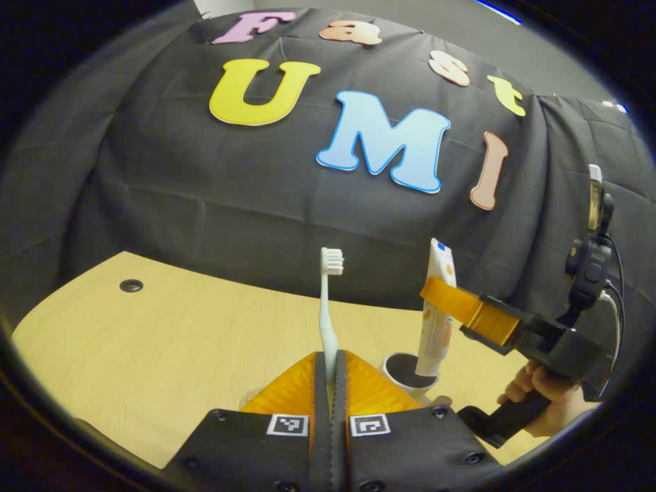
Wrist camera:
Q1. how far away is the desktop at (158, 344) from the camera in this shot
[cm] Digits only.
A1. 26.8

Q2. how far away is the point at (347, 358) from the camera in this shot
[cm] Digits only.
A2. 12.2

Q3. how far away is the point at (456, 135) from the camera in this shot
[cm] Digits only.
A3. 67.7

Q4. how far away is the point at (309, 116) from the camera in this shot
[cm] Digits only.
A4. 63.5

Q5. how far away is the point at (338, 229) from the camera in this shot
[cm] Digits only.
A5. 74.1

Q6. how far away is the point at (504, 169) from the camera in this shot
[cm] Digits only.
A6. 71.1

